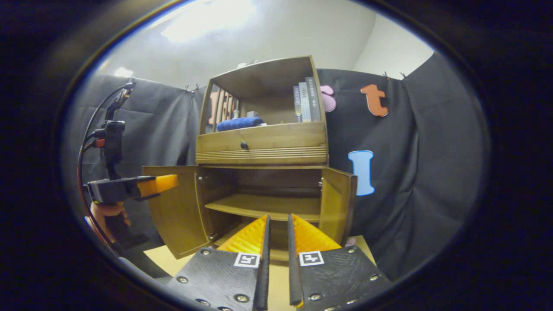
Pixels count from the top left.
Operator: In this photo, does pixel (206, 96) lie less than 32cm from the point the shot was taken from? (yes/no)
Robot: No
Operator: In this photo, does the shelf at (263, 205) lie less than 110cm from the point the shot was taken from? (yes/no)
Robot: Yes
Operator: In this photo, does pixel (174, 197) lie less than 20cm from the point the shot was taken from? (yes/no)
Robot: No
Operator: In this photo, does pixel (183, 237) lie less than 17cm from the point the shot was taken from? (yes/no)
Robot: No
